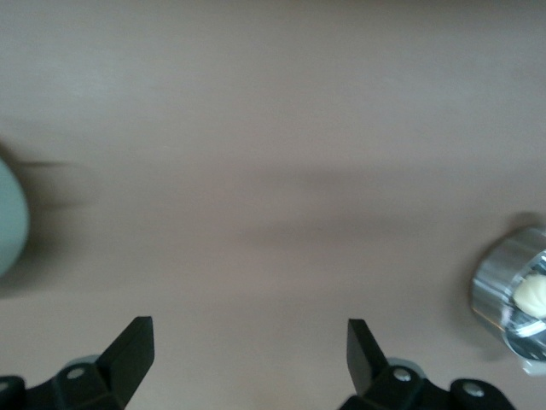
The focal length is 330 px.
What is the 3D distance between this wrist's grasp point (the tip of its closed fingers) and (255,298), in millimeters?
423

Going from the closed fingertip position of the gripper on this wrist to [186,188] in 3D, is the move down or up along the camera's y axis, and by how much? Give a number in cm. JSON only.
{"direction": "up", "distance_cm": 8.8}

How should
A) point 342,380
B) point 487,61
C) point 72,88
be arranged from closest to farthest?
1. point 72,88
2. point 487,61
3. point 342,380

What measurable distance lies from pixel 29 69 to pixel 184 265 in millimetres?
351

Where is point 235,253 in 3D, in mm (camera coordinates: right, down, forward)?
(-67, 78, 548)

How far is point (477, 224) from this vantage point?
1.946 ft

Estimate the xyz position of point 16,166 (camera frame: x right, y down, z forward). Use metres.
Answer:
(-0.373, -0.058, 0.471)

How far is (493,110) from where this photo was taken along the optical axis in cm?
54.2

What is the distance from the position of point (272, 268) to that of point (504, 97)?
0.478m

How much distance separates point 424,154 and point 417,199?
0.253ft

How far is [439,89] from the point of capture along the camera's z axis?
52.1 cm

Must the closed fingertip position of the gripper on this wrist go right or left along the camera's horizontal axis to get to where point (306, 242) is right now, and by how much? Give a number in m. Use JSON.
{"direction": "right", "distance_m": 0.064}

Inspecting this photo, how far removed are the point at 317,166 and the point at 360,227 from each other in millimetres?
132

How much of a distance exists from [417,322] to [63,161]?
0.668 m

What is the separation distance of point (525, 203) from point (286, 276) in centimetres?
45.6

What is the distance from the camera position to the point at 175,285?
0.549 metres

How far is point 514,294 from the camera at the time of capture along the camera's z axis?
63.4 centimetres

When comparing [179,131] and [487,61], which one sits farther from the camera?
[487,61]

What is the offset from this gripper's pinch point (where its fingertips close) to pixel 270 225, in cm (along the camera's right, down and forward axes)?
(0.2, -2.9, 37.8)

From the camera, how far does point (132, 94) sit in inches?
18.39

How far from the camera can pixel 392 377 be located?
103 mm

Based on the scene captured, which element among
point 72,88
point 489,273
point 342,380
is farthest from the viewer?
point 342,380

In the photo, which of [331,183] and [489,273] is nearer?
[331,183]

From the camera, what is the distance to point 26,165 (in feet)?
1.550

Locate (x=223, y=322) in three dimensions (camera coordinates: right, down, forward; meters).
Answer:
(-0.091, 0.204, 0.578)

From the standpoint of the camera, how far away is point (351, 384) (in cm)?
64.9

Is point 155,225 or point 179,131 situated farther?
point 155,225
